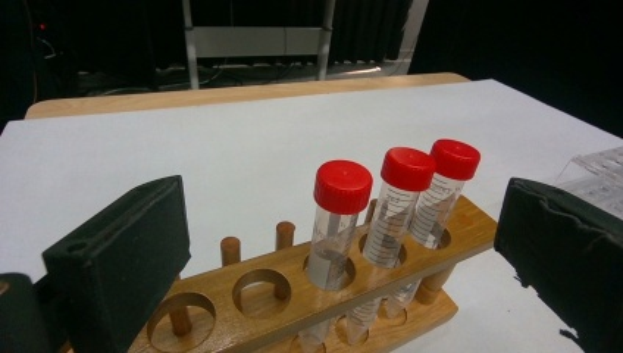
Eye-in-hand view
From the camera's viewpoint, the farther of the surface at 156,321 and the surface at 354,143 is the surface at 354,143.
A string stretched from the wooden rack near 309,294 to the surface at 522,25 would measure 1.301 m.
In this image, the depth of the wooden rack near 309,294 is roughly 0.127 m.
As the crow flies, the surface at 354,143 to the surface at 260,241 is 0.194 m.
